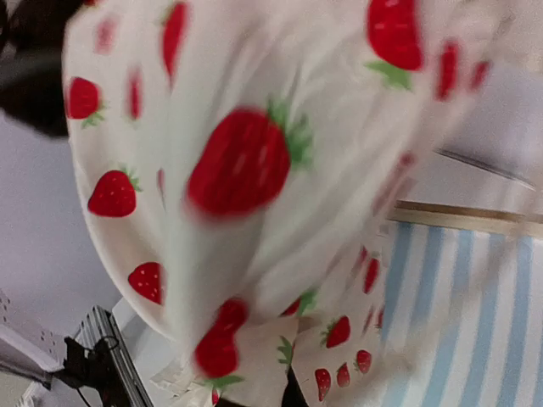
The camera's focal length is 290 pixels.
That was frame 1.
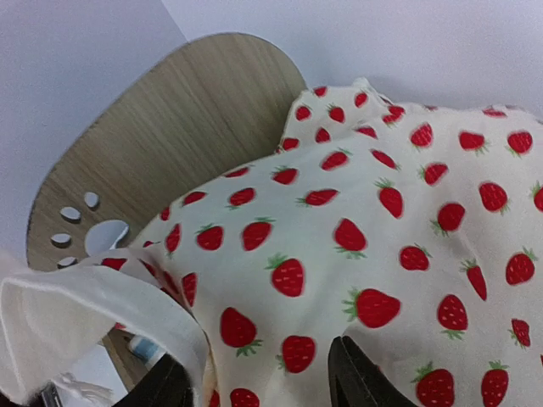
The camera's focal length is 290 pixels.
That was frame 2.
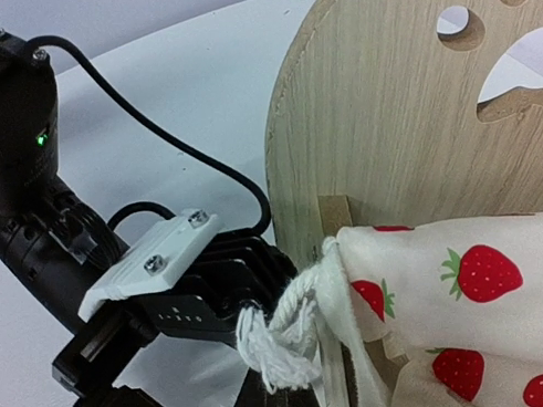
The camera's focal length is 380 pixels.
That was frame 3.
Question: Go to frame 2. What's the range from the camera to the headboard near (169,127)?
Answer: Around 24.4cm.

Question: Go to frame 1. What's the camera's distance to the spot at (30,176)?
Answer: Its depth is about 44.7cm.

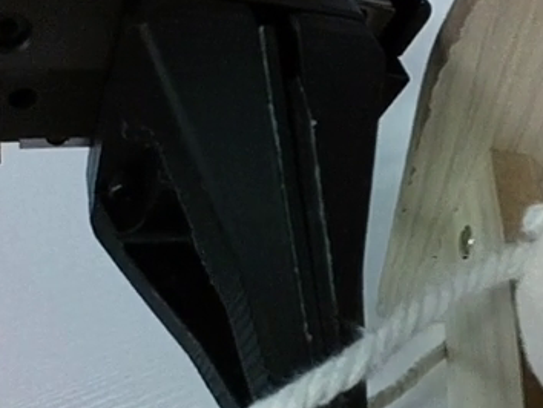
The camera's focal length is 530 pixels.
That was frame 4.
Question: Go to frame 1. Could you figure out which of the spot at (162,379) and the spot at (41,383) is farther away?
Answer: The spot at (41,383) is farther.

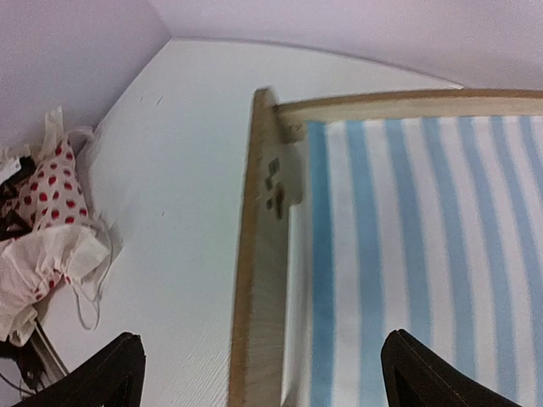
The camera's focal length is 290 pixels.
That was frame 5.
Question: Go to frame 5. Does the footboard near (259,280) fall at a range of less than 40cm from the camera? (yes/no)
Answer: yes

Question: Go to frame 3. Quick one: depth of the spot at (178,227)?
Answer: About 13.8cm from the camera.

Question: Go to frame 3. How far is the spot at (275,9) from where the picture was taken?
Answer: About 54.4cm from the camera.

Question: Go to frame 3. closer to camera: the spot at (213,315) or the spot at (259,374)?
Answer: The spot at (259,374), it seems.

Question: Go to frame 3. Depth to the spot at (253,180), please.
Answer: 33.0cm.

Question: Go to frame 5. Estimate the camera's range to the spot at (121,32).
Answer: Around 56.1cm.

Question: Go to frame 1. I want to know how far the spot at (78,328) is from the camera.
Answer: 61.4cm from the camera.

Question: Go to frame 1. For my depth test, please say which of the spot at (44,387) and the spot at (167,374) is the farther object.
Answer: The more distant is the spot at (44,387).

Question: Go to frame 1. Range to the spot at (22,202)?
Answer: The camera is 44.6cm from the spot at (22,202).

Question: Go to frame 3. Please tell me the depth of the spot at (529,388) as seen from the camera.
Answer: Maybe 8.1cm.

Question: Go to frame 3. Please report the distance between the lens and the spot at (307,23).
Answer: Around 10.3cm.

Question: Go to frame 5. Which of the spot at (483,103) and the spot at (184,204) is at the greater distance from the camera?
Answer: The spot at (184,204) lies farther out.

